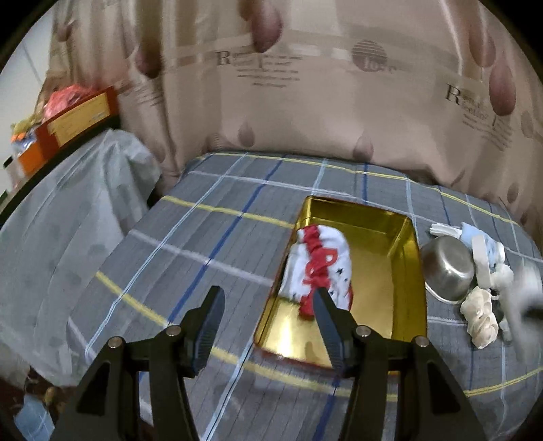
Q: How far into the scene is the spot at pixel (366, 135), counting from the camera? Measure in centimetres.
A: Roughly 39.9 centimetres
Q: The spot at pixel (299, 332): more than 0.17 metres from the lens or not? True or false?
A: True
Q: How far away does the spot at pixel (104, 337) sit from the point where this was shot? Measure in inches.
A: Roughly 7.9 inches
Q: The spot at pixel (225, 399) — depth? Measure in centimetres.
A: Roughly 16.3 centimetres
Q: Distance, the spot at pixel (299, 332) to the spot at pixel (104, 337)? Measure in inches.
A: Roughly 10.7 inches
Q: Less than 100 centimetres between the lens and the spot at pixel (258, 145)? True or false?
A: True
